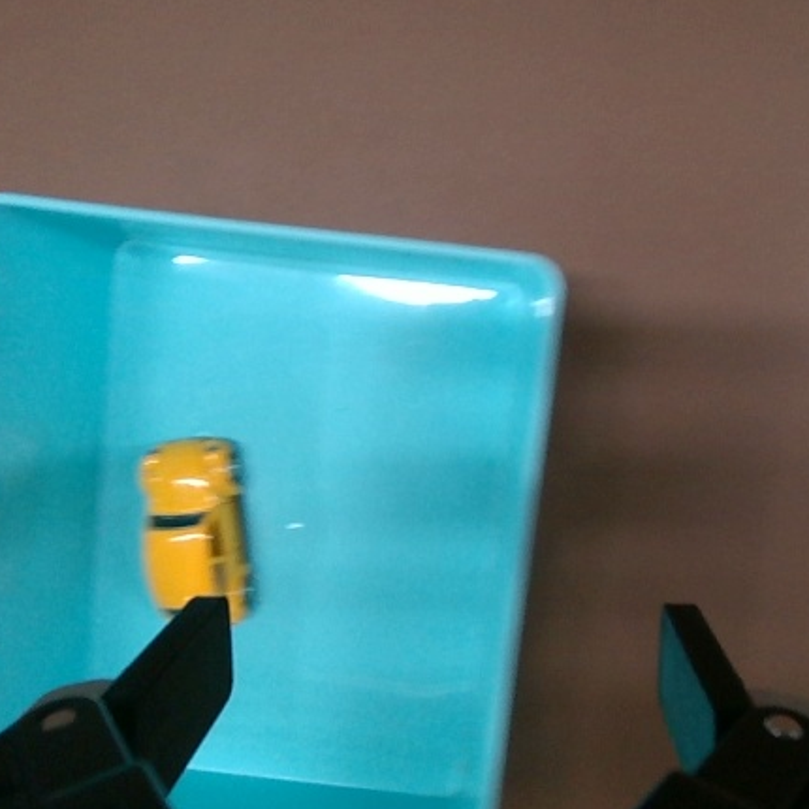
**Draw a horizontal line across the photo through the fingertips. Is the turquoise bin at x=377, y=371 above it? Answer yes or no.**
yes

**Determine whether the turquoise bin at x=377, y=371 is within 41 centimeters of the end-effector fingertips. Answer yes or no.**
yes

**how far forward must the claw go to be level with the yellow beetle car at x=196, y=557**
approx. 20.6 centimeters

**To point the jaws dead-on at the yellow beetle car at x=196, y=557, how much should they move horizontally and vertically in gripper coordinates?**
14.3 centimeters to the left; 5.3 centimeters down

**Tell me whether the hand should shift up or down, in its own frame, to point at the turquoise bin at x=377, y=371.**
up

